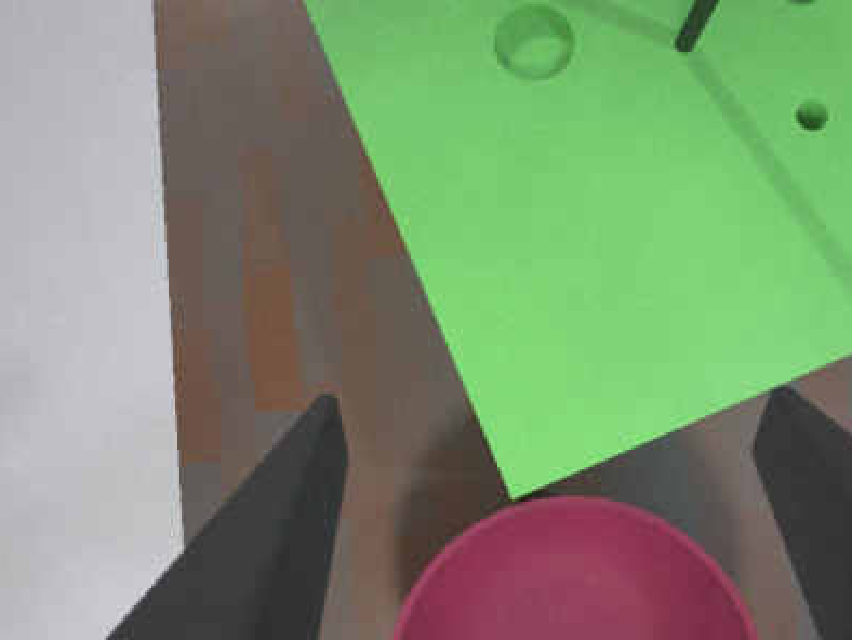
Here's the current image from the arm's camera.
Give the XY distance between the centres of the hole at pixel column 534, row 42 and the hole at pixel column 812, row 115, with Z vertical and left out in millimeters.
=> 96 millimeters.
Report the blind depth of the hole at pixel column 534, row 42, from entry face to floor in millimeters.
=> 6 millimeters.
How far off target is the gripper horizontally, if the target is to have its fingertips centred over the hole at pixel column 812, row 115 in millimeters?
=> 141 millimeters.
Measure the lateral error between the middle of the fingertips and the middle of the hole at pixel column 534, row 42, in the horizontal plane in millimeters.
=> 127 millimeters.
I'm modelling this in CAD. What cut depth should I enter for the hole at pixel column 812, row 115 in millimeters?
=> 10 millimeters.
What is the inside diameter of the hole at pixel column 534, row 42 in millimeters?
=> 28 millimeters.
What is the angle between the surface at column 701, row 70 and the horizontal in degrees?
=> 0 degrees.
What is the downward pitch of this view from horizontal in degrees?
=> 80 degrees.
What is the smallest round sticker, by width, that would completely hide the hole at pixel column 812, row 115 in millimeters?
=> 11 millimeters.
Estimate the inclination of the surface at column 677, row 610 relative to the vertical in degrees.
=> 41 degrees.
